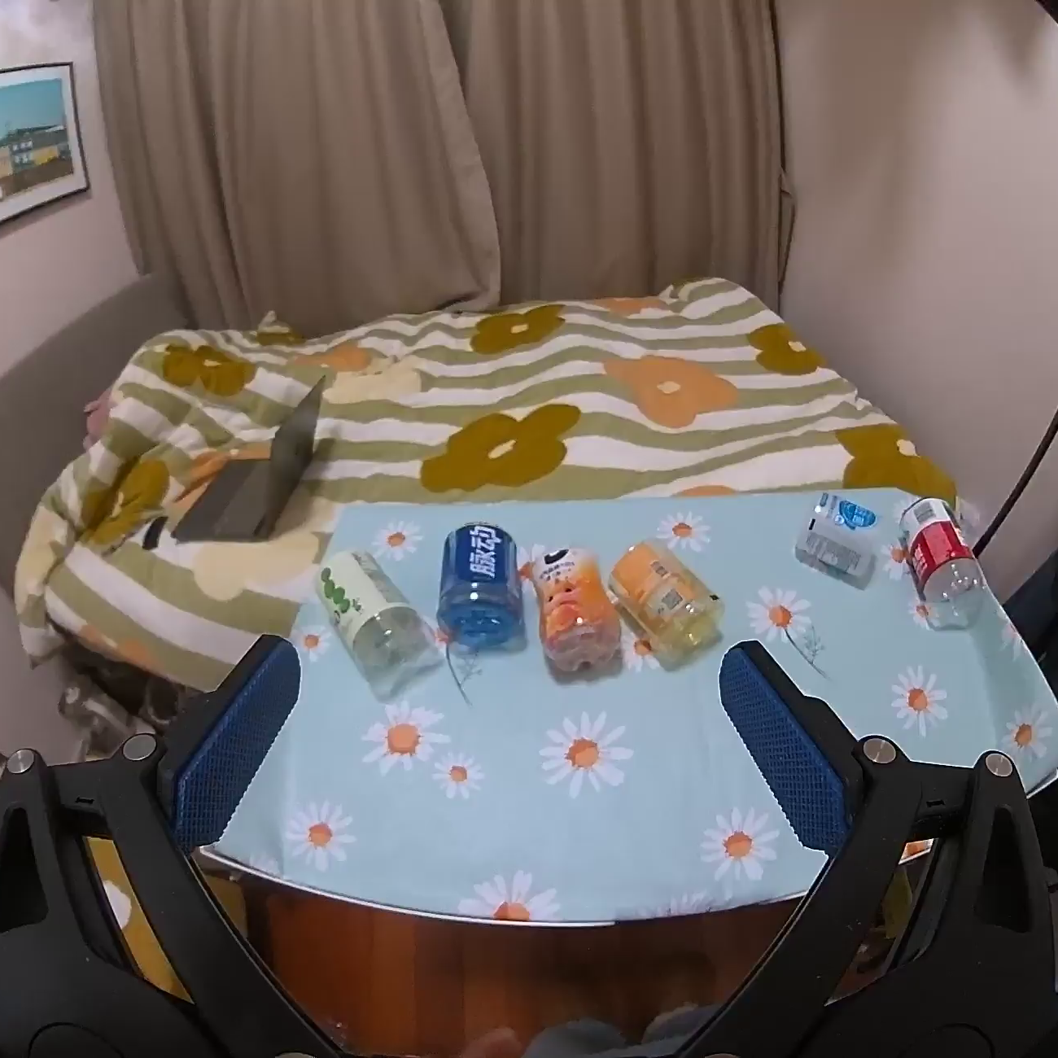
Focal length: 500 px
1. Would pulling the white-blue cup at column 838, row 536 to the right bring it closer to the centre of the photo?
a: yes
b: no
b
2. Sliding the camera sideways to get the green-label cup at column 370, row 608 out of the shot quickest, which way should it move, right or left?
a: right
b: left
a
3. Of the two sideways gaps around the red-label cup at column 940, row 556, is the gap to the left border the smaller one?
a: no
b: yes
a
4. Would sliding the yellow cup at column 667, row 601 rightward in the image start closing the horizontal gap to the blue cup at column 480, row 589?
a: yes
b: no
b
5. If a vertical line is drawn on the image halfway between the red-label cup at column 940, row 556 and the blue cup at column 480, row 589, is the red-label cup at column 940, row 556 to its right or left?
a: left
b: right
b
